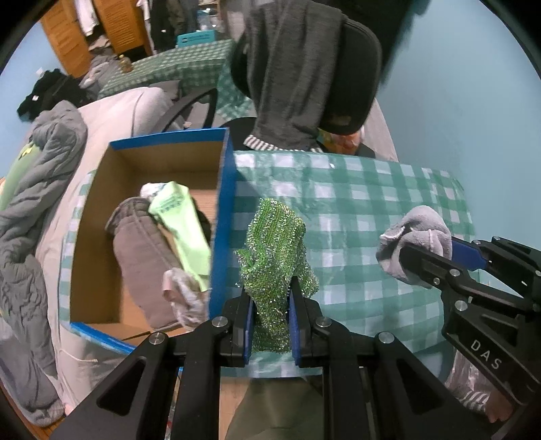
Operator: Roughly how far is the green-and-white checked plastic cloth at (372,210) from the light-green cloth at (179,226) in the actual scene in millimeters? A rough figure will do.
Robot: 322
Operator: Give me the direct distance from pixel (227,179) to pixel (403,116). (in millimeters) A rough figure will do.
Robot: 806
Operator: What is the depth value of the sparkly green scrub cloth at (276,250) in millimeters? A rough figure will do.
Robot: 107
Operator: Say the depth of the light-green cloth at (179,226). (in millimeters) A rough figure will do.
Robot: 275
